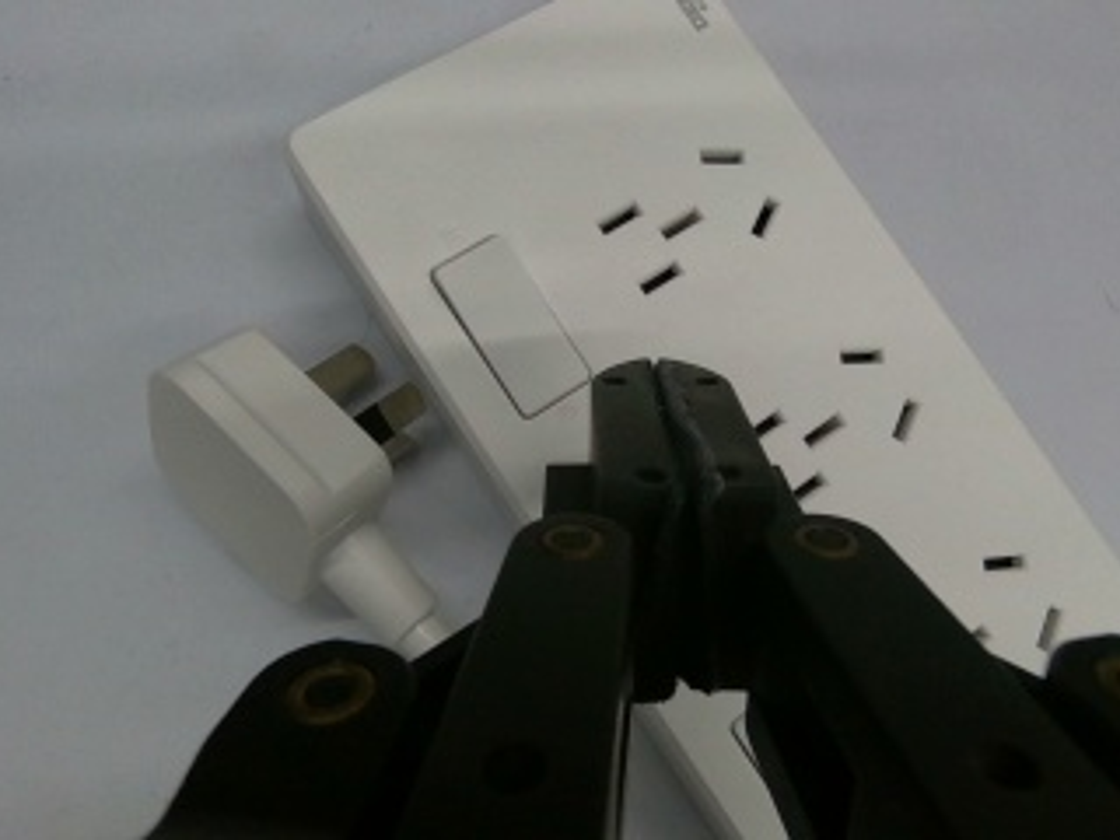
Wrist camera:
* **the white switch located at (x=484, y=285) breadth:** 1.4cm
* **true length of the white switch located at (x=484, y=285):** 2.9cm
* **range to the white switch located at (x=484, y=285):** 12.7cm
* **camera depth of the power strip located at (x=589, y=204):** 13.3cm
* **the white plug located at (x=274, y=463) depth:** 10.5cm
